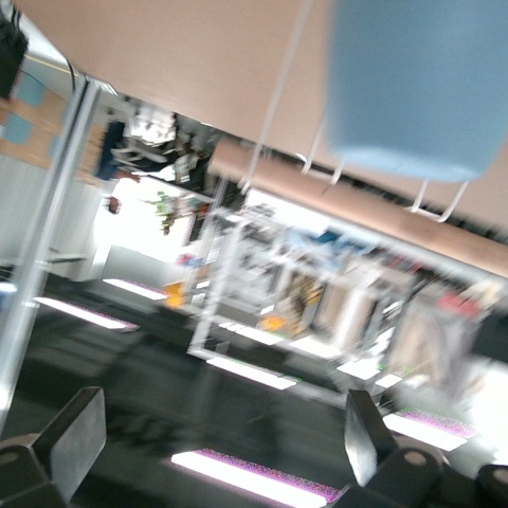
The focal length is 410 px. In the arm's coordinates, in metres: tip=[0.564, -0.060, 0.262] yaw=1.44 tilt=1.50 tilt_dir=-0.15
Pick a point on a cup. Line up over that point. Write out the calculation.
Cup: at (433, 85)
Going straight down, the gripper lands at: (344, 74)
Gap right in the picture ≈ 0.030 m
Gap up in the picture ≈ 0.017 m (as if seen from straight overhead; perspective puts the point's pixel below the landing spot)
Picture right, in the arm's axes = (cos(yaw), sin(yaw)) = (cos(1.44), sin(1.44)) = (0.130, 0.991)
Picture up, in the arm's axes = (-sin(yaw), cos(yaw)) = (-0.991, 0.130)
Move = gap right × picture right + gap up × picture up = 0.030 × (0.130, 0.991) + 0.017 × (-0.991, 0.130) = (-0.013, 0.032) m
Goal = tip + move = (0.564, -0.060) + (-0.013, 0.032) = (0.551, -0.028) m
Length of the move = √((-0.013)² + 0.032²) = 0.035 m
Lined up before moving (within 0.02 m)? 0.035 ≥ 0.02, so no
